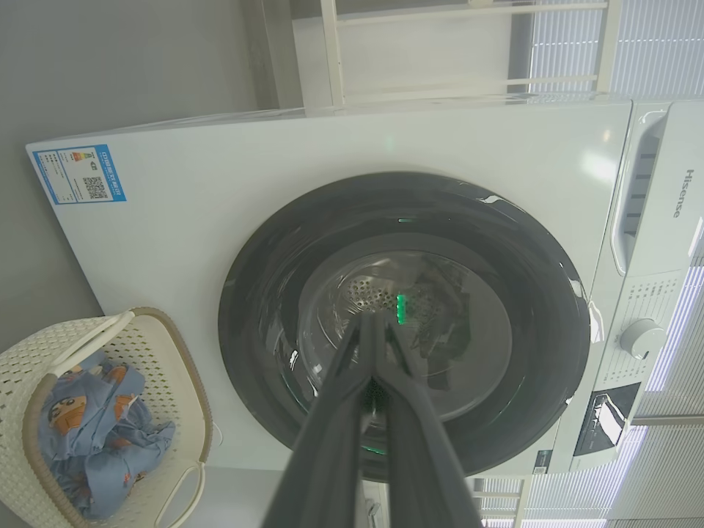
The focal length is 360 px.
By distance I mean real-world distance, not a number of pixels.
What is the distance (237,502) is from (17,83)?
3.302ft

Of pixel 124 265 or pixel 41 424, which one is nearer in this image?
pixel 41 424

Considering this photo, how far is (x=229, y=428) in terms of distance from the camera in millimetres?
631

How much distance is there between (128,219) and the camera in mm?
483

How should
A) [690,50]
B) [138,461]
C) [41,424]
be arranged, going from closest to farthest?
[41,424], [138,461], [690,50]

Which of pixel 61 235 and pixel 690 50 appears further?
pixel 690 50

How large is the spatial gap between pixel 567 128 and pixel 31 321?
26.93 inches

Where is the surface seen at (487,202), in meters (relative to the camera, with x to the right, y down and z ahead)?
(0.145, -0.065, 0.379)

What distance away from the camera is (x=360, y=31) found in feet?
3.742

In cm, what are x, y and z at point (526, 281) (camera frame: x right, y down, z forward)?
(20.9, 2.2, 41.5)

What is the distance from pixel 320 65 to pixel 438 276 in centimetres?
102.9

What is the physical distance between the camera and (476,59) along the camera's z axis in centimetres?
110.9

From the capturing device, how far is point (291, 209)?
1.363 feet

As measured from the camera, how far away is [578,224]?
1.327ft

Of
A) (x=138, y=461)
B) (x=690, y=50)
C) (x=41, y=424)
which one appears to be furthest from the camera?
(x=690, y=50)

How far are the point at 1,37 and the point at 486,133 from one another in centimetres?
59.0

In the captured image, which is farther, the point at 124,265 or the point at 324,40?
the point at 324,40

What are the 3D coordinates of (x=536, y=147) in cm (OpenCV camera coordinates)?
(19.8, -12.6, 37.5)

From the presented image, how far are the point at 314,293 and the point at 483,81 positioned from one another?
3.334 ft

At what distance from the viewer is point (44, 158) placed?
1.542ft

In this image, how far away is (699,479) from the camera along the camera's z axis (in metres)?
1.823

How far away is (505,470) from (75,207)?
2.513 feet

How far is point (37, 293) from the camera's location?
489 millimetres
